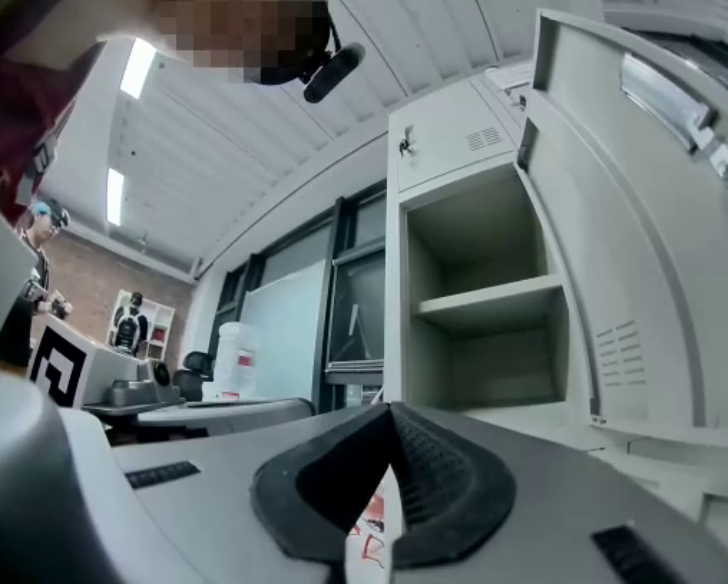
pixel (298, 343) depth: 69 in
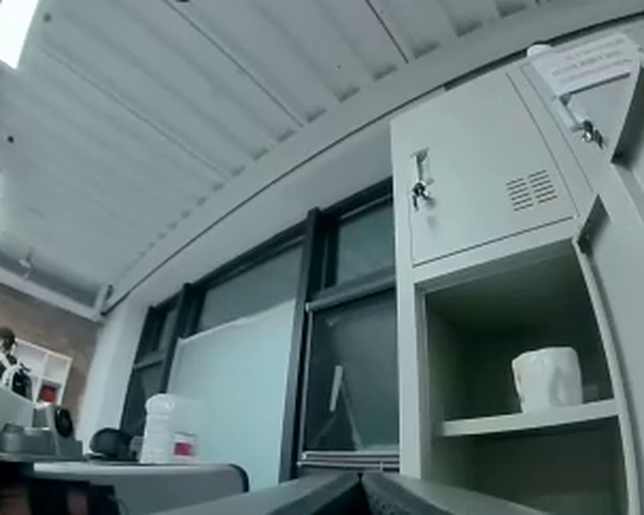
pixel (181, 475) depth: 5 in
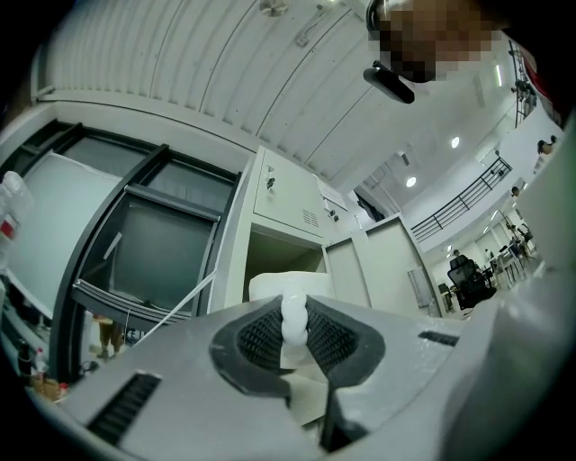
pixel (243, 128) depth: 53 in
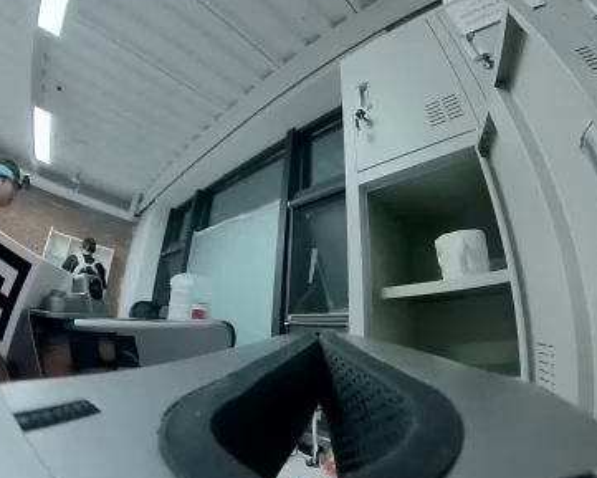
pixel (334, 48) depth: 55 in
